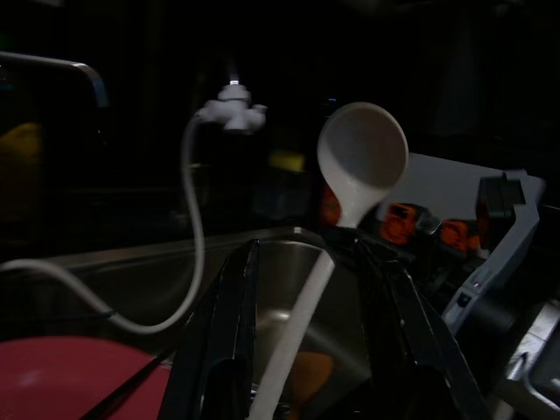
**How far off is pixel (x=298, y=247) from whoever took this picture?
Options: 106.2 cm | 73.5 cm**
73.5 cm

**Is pixel (x=11, y=353) at less than 10 cm from the camera?
Options: No | Yes**
No

**For this image, determine the depth of pixel (x=233, y=91).
Options: 23.2 cm | 46.6 cm | 188.3 cm | 93.6 cm**
46.6 cm

**How much distance separates the camera from pixel (x=207, y=262)?
Options: 62.2 cm | 29.2 cm**
62.2 cm

**Which of pixel (x=249, y=265) and pixel (x=429, y=327) is the camera farther from?
Options: pixel (x=249, y=265) | pixel (x=429, y=327)**
pixel (x=249, y=265)

**Say the depth of pixel (x=466, y=374).
Options: 9.5 cm | 6.3 cm**
6.3 cm

